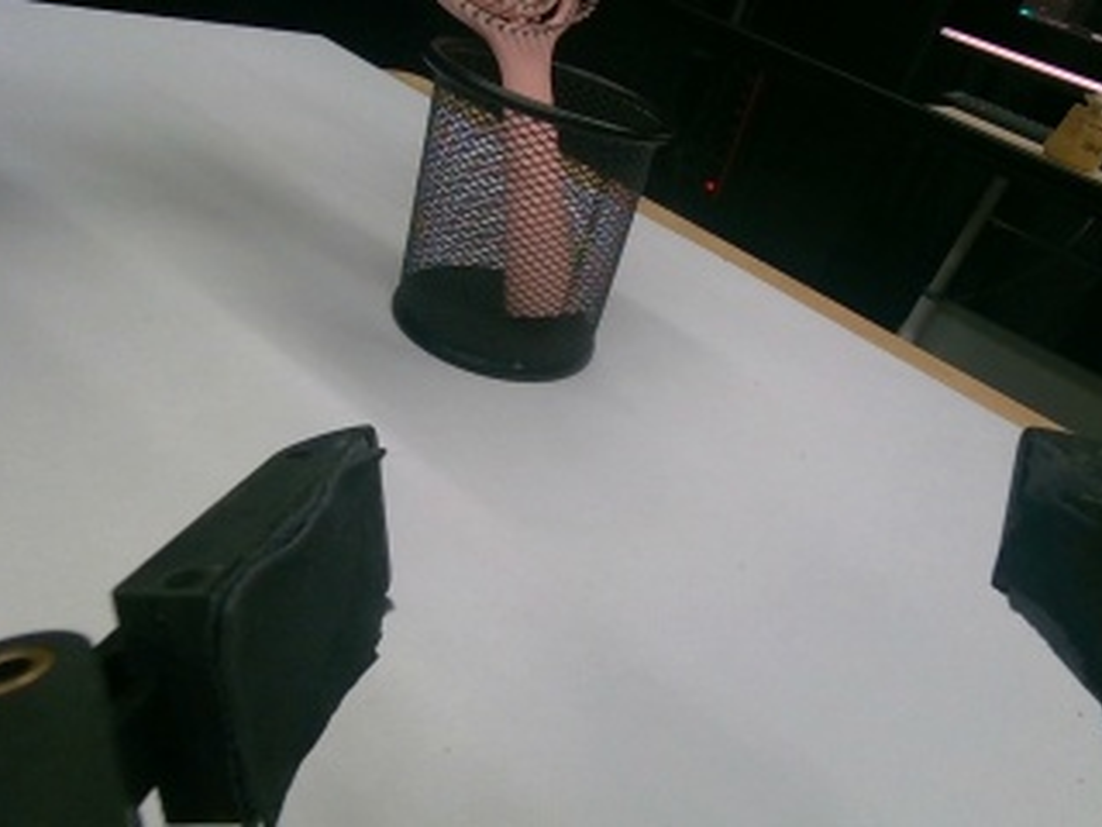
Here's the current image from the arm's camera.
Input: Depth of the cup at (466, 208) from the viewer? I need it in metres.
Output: Looks like 0.250 m.
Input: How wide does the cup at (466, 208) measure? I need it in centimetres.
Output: Something like 7.5 cm.
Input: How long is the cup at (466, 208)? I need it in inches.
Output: That's around 4.9 in.
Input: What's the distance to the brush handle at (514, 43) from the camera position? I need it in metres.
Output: Around 0.271 m.
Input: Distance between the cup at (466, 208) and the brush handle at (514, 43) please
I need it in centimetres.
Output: 7.1 cm or so.
